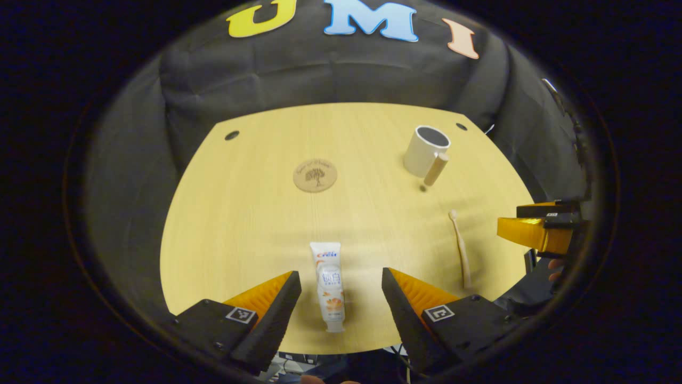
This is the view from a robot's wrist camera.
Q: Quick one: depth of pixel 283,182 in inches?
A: approx. 14.1 inches
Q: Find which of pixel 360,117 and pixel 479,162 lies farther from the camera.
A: pixel 360,117
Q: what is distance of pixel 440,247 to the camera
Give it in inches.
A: approx. 10.4 inches
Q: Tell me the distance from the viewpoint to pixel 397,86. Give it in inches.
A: approx. 25.7 inches
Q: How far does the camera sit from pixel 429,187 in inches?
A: approx. 13.9 inches
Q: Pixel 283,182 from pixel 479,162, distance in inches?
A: approx. 23.6 inches
